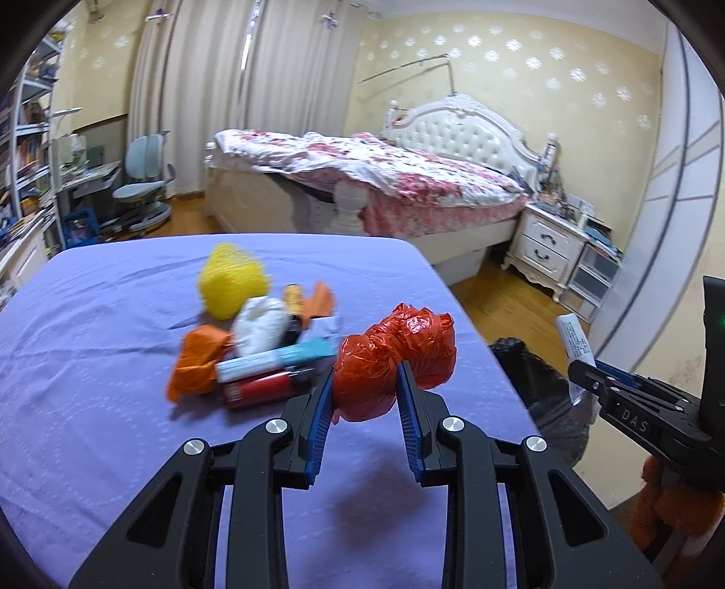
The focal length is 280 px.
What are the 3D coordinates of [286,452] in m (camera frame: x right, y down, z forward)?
(-0.022, 0.042, 0.069)

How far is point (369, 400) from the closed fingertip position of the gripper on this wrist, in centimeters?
2.2

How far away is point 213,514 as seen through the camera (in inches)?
1.99

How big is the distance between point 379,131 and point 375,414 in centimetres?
348.1

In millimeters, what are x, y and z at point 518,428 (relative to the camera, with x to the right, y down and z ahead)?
(133, 106, 196)

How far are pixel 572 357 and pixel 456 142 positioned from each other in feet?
8.654

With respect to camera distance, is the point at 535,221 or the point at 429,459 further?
the point at 535,221

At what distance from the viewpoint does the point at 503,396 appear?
0.735 feet

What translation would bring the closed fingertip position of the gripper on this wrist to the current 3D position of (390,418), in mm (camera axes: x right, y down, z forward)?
(20, 52, 68)

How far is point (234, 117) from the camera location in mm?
2066

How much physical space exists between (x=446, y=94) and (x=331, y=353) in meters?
3.003

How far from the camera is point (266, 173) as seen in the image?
3.287ft

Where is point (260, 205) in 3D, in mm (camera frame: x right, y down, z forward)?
(-470, -453, 1146)

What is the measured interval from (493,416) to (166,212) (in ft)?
8.219

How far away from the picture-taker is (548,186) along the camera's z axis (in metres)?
1.749

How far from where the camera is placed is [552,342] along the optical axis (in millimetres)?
1304

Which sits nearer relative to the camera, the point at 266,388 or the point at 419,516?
the point at 419,516

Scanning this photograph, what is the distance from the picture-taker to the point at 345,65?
2377 mm

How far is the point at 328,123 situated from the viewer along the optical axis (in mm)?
2794

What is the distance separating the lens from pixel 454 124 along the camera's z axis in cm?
213.4

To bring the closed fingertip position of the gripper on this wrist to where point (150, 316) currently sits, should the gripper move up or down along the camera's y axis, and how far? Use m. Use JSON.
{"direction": "up", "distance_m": 0.023}

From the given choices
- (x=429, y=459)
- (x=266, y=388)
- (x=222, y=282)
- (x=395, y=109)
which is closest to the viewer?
(x=429, y=459)

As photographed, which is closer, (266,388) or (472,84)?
(266,388)

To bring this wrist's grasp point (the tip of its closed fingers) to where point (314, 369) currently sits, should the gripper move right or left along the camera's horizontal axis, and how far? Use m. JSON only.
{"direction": "left", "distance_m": 0.039}

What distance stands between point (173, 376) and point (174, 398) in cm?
1.7

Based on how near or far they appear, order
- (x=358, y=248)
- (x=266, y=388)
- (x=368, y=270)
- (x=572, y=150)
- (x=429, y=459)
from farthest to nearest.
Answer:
(x=572, y=150) > (x=358, y=248) > (x=368, y=270) > (x=266, y=388) > (x=429, y=459)

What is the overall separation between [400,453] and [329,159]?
858mm
